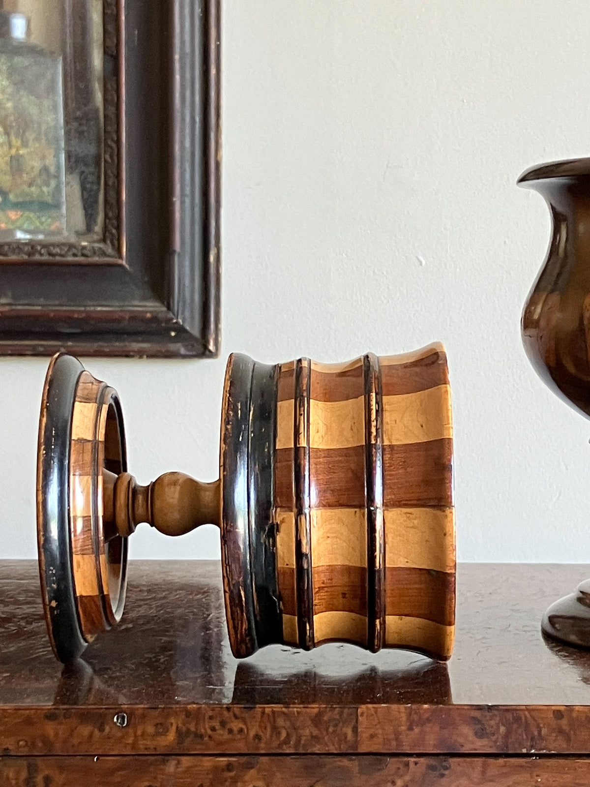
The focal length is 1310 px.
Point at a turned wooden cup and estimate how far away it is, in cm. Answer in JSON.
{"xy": [271, 504], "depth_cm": 63.8}
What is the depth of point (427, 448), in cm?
64.1
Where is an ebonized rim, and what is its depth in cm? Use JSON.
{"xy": [58, 509], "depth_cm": 64.2}
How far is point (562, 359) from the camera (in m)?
0.703
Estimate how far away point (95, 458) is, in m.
0.663
